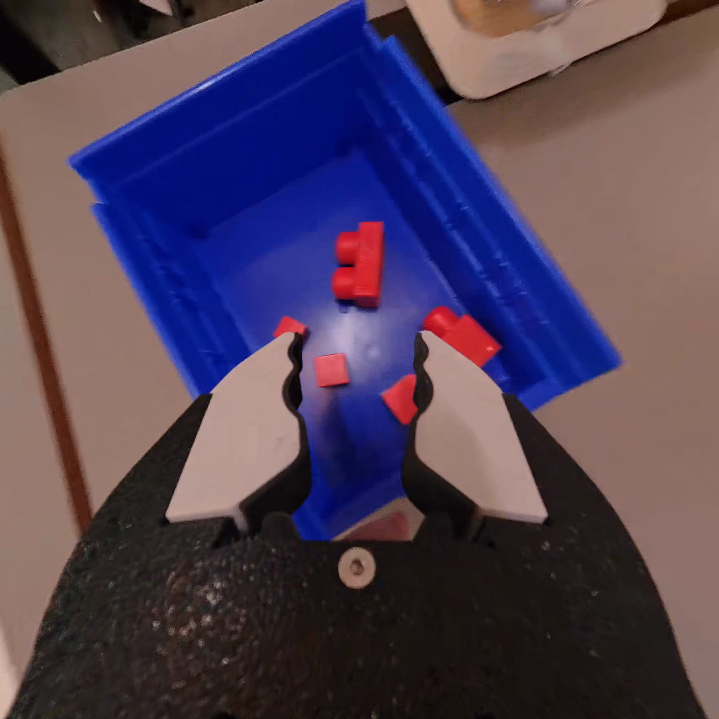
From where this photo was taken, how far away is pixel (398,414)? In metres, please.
Pixel (398,414) sits about 0.234 metres away.
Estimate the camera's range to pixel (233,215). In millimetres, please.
Roughly 284 millimetres from the viewpoint.
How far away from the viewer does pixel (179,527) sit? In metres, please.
It's 0.058 metres away.
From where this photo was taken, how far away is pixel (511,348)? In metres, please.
It's 0.240 metres away.
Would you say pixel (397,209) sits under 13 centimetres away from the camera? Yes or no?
no
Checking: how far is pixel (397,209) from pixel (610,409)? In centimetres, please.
26.1 centimetres
